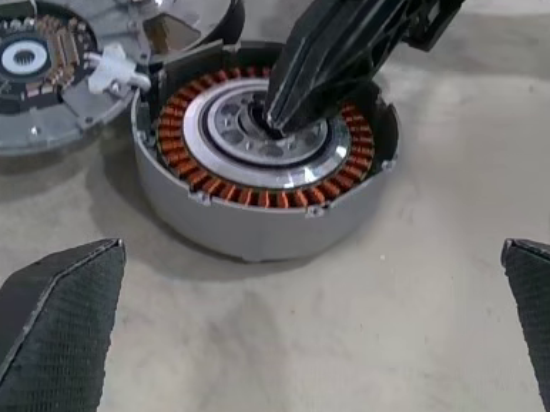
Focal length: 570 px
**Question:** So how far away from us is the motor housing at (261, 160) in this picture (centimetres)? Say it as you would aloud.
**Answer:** nineteen centimetres

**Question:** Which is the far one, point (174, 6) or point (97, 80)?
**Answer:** point (174, 6)

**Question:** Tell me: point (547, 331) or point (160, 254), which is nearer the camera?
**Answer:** point (547, 331)

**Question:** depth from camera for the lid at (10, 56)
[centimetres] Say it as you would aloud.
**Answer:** twenty-one centimetres

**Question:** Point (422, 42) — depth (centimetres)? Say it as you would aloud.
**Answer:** twenty-three centimetres

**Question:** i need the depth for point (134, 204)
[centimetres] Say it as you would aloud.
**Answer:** twenty centimetres

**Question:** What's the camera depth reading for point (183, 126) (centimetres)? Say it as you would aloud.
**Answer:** twenty centimetres

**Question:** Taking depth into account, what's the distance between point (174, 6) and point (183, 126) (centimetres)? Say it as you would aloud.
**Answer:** seven centimetres

